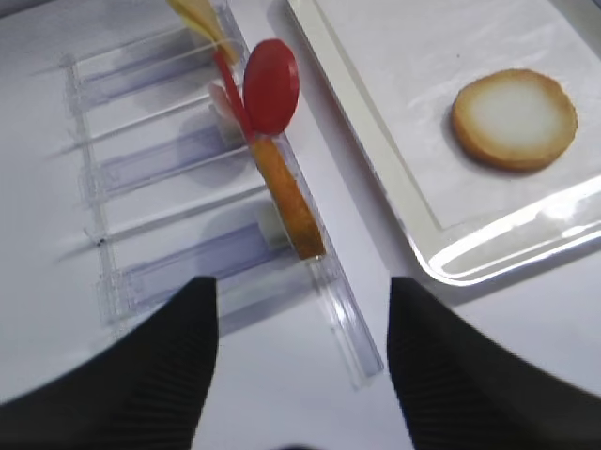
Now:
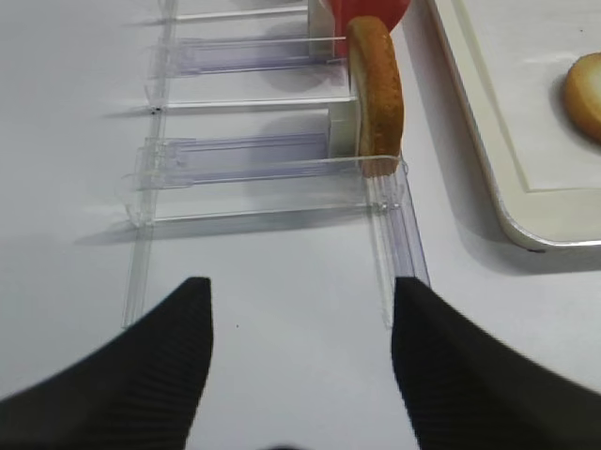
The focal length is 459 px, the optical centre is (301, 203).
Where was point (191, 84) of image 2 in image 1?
[125, 204]
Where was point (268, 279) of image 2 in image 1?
[246, 379]
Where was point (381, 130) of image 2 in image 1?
[303, 242]
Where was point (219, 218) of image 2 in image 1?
hidden
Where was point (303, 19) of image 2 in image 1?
[211, 105]
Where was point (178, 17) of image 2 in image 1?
[93, 136]
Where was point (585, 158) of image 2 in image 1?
[482, 185]
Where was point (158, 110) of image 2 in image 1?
[102, 241]
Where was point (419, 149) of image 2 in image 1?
[343, 214]
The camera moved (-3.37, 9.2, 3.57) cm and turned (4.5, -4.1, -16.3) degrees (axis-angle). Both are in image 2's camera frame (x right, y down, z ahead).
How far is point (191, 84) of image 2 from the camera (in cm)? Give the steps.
In image 1: (125, 204)
Lens distortion: small
Corrected for the turn = (125, 204) rotated by (-4.5, 4.1, 16.3) degrees = (163, 195)
Parallax in y = 195 - 84 = 111 px
Pixels from centre = 195 - 203 = -8 px
Depth = (focal length * move down - pixels from centre * move ahead) / parallax = (459 * 9.2 - (-8) * 3.57) / 111 = (4222.8 - (-28.56)) / 111 = 4251.36 / 111 = 38.3 cm
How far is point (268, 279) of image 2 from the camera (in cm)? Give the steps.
In image 1: (246, 379)
Lens distortion: small
Corrected for the turn = (246, 379) rotated by (-4.5, 4.1, 16.3) degrees = (224, 401)
Parallax in y = 401 - 279 = 122 px
Pixels from centre = 401 - 203 = 198 px
Depth = (focal length * move down - pixels from centre * move ahead) / parallax = (459 * 9.2 - 198 * 3.57) / 122 = (4222.8 - 706.86) / 122 = 3515.94 / 122 = 28.8 cm
